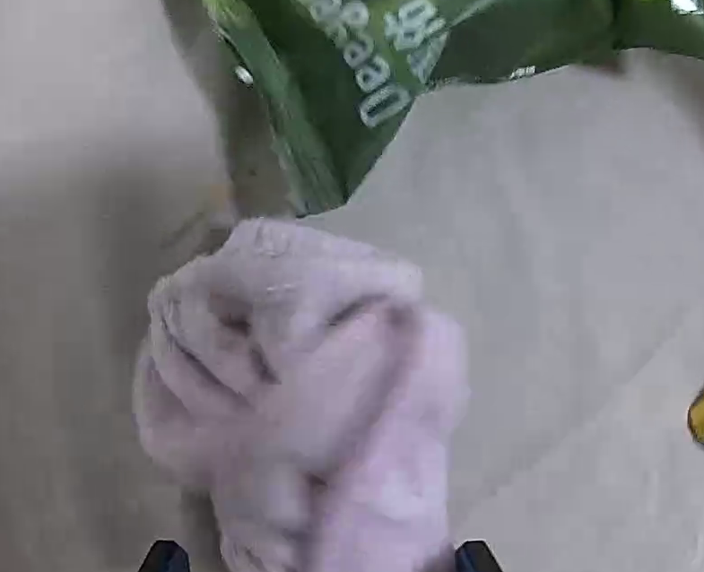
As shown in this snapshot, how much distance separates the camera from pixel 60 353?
0.448ft

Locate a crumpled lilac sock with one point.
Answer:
[311,425]

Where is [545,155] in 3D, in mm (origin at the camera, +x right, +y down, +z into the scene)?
(55, -39, 149)

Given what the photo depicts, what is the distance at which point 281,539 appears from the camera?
3.69 inches

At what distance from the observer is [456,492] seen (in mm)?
148

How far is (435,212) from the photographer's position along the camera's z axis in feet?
0.480

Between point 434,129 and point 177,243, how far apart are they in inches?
2.95

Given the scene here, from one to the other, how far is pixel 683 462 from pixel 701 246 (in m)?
0.072

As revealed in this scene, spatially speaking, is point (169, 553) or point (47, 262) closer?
point (169, 553)

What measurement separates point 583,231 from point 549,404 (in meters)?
0.052

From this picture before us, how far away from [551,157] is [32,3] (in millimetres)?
161

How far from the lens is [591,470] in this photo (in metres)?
0.153

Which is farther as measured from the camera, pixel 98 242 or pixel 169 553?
pixel 98 242

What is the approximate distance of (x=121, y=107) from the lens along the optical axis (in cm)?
13.8

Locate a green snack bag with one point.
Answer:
[444, 21]

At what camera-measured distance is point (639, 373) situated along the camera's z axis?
0.504 feet

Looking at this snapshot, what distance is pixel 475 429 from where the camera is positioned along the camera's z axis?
0.149 metres

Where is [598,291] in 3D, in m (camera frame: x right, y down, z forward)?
(0.073, -0.001, 0.151)
